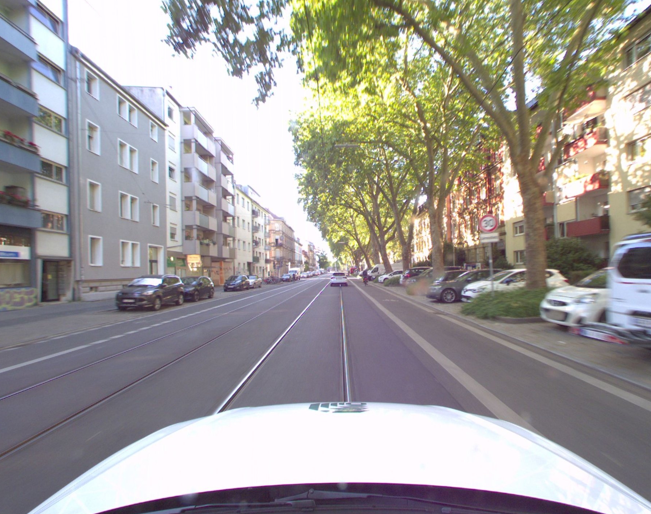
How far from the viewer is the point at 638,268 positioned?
6074 mm

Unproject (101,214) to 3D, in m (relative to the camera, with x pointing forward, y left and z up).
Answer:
(22.63, 14.10, 2.62)

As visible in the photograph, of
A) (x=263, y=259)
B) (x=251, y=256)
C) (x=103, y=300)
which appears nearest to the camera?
(x=103, y=300)

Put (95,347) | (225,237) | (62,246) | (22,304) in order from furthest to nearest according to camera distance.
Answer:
(225,237) > (62,246) > (22,304) > (95,347)

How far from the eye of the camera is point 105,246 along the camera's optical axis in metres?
22.7

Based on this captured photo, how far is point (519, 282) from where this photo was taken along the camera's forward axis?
11.9m

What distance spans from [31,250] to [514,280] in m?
22.1

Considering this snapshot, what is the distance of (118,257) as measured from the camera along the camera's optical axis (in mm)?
24036

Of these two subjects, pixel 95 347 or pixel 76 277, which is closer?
pixel 95 347

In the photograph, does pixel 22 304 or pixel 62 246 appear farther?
pixel 62 246

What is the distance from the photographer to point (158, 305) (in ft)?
56.1

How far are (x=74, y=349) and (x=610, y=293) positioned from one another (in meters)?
10.8

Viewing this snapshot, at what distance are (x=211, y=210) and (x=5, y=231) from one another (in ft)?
77.9

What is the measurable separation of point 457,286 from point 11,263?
822 inches

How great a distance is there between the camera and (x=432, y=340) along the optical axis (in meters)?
7.40

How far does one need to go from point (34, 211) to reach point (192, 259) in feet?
59.3

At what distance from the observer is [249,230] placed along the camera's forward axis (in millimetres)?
59575

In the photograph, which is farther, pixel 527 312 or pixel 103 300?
pixel 103 300

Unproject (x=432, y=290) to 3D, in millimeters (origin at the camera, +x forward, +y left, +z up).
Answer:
(16217, -4956, -1544)

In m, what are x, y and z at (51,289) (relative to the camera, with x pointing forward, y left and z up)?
(19.59, 14.99, -1.78)

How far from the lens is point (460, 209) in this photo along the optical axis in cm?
4857

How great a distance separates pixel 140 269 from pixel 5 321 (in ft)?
47.9

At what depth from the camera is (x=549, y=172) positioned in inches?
434
